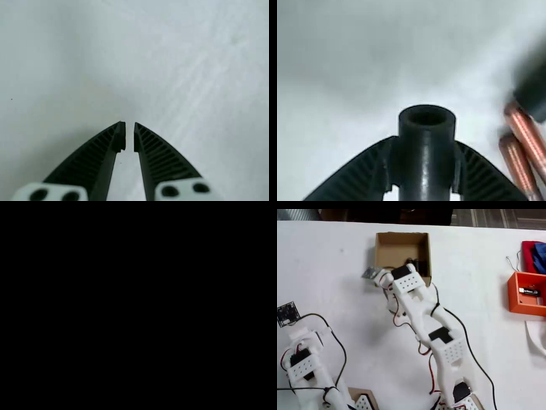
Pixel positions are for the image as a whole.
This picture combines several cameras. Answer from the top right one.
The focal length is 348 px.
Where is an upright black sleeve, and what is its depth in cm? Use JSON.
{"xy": [427, 162], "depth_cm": 11.8}
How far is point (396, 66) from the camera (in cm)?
13.9
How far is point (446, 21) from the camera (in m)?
0.130
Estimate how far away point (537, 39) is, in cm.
13.2
